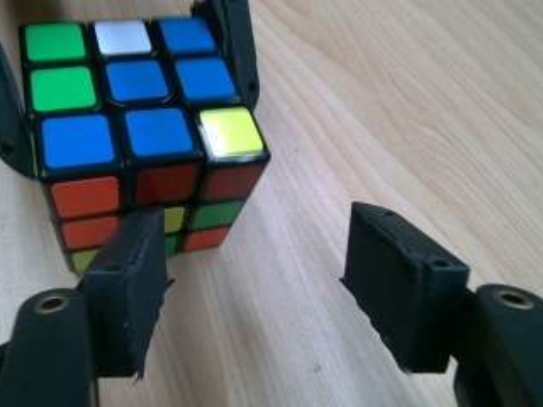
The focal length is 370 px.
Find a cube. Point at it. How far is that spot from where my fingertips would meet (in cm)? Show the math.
Where the fingertips would meet: at (254, 224), depth ≈ 11.2 cm
Cube: at (138, 128), depth ≈ 7.8 cm
Ahead = object depth − fingertip depth = 7.8 − 11.2 = -3.4 cm
Right of the fingertips ≈ -2.7 cm
Down from the fingertips ≈ -2.3 cm
Distance = √(ahead² + right² + down²) = √((-3.4)² + (-2.7)² + (-2.3)²) = 4.9 cm
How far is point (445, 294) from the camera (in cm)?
6.7
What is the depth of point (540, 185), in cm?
19.7
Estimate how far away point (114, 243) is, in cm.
7.3
